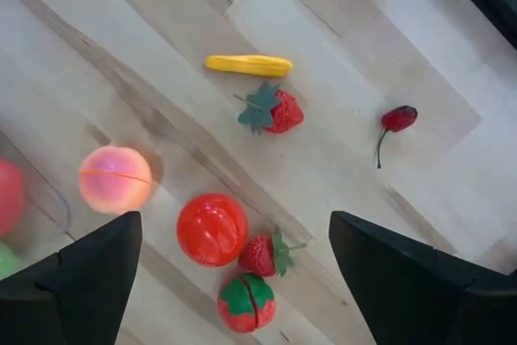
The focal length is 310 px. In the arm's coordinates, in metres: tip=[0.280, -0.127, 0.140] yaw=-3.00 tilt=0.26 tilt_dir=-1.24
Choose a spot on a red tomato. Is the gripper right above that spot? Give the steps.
Red tomato: at (212, 228)
Where the gripper would land: (236, 175)
Offset right in the image: about -0.017 m
Offset up in the image: about -0.034 m
Image right, in the arm's axes = (cos(yaw), sin(yaw)) = (cos(-3.00), sin(-3.00)) = (-0.990, -0.141)
Image up, in the arm's axes = (-sin(yaw), cos(yaw)) = (0.141, -0.990)
Move = offset right * image right + offset up * image up = -0.017 * (-0.990, -0.141) + (-0.034) * (0.141, -0.990) = (0.012, 0.036) m
Target = tip + move = (0.280, -0.127) + (0.012, 0.036) = (0.292, -0.091) m
Length of the move = sqrt(0.012^2 + 0.036^2) = 0.038 m
Lined up (within 0.02 m)? 0.038 >= 0.02, so no
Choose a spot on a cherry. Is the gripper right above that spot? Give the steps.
Cherry: at (398, 119)
Where the gripper would land: (236, 175)
Offset right in the image: about 0.122 m
Offset up in the image: about 0.046 m
Image right, in the arm's axes = (cos(yaw), sin(yaw)) = (cos(-3.00), sin(-3.00)) = (-0.990, -0.141)
Image up, in the arm's axes = (-sin(yaw), cos(yaw)) = (0.141, -0.990)
Move = offset right * image right + offset up * image up = 0.122 * (-0.990, -0.141) + 0.046 * (0.141, -0.990) = (-0.114, -0.063) m
Target = tip + move = (0.280, -0.127) + (-0.114, -0.063) = (0.166, -0.190) m
Length of the move = sqrt((-0.114)^2 + (-0.063)^2) = 0.130 m
Lined up (within 0.02 m)? 0.130 >= 0.02, so no
